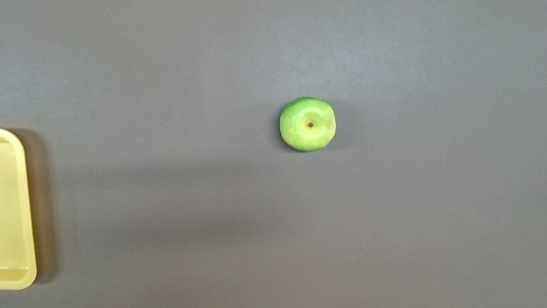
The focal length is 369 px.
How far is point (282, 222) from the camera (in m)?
0.607
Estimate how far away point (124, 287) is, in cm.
63.3
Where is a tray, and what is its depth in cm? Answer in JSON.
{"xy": [0, 206], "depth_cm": 60.1}
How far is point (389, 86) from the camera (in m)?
0.560
